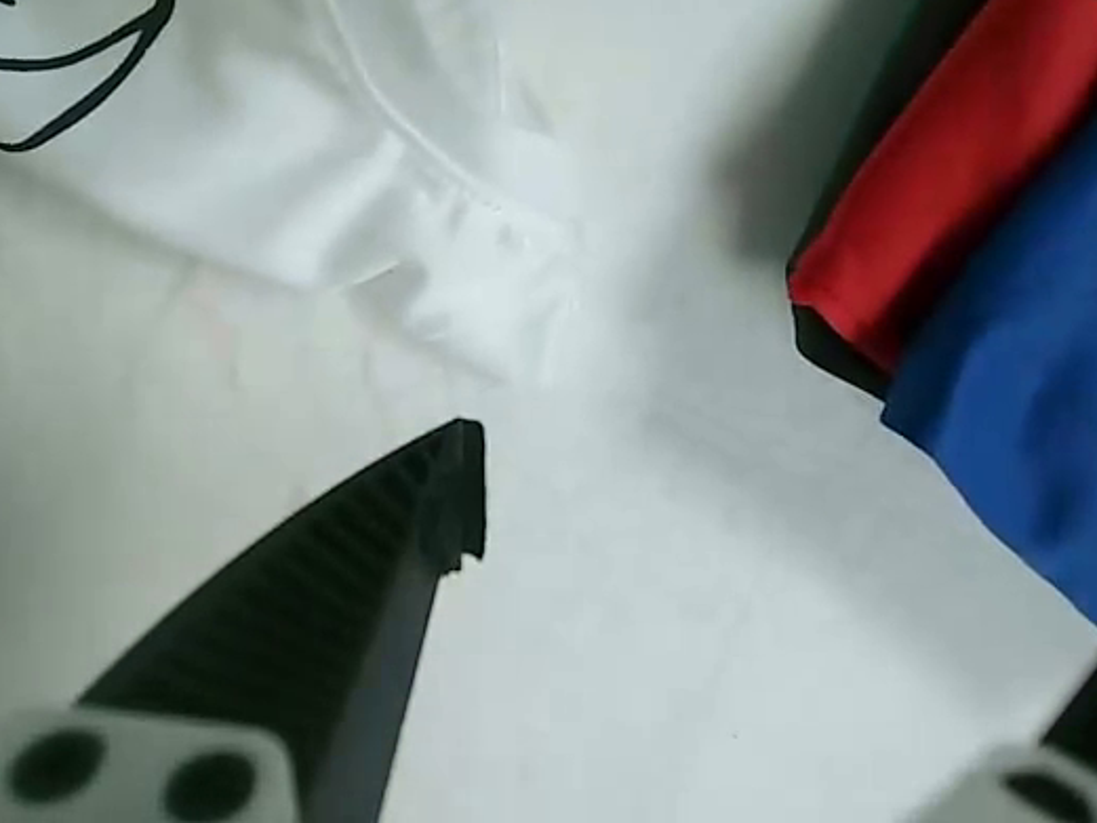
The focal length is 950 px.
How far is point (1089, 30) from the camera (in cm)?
19.5
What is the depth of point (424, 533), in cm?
11.4
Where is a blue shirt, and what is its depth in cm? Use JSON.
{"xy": [1074, 382], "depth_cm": 18.9}
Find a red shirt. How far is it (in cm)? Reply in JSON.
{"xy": [980, 131], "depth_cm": 19.9}
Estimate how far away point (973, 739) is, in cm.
28.1
